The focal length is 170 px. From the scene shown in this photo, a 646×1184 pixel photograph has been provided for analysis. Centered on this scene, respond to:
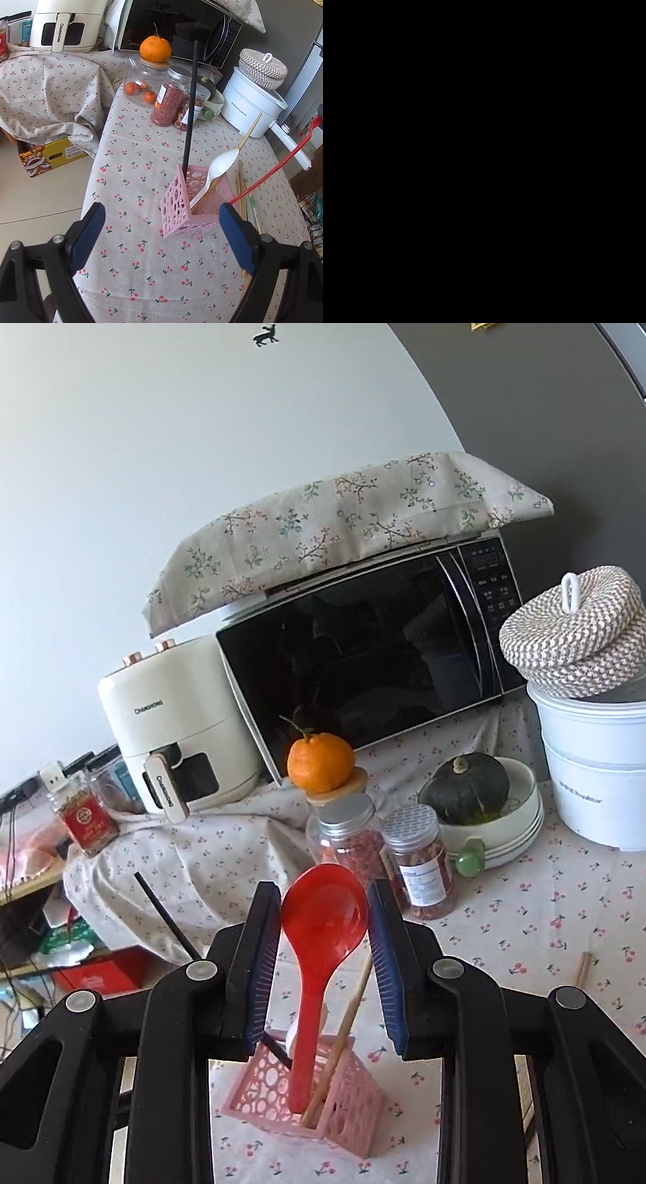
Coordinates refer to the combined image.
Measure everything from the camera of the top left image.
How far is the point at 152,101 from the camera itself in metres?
0.447

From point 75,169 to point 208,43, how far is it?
71.8 cm

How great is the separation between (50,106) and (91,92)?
0.143 m

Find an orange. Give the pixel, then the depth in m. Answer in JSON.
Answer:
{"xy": [156, 49], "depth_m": 0.332}

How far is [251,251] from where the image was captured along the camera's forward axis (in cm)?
6.2

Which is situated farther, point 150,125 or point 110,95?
point 110,95

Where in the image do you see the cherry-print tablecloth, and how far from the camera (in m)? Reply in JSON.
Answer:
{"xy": [158, 266], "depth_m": 0.207}

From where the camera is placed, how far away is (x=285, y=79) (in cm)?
50.0

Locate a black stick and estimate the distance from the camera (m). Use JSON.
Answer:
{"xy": [191, 105], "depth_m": 0.154}

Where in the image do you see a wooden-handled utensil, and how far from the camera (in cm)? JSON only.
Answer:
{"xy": [249, 132], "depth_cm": 21.5}

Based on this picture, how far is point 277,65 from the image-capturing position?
14.37 inches

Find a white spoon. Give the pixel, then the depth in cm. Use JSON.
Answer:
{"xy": [218, 166], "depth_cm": 20.0}

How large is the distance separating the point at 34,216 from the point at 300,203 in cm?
101.1

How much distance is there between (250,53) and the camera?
367mm

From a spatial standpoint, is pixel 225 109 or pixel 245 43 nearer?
pixel 225 109

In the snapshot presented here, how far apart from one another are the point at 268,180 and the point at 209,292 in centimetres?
36.4

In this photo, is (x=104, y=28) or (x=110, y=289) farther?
(x=104, y=28)

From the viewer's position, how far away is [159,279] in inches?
7.65

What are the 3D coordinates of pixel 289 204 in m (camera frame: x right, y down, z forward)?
(0.389, 0.131, 0.380)

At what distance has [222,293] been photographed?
0.635 feet

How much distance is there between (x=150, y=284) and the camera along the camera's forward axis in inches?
7.29

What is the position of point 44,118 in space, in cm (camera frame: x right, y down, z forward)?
(-38.0, -13.8, 42.4)
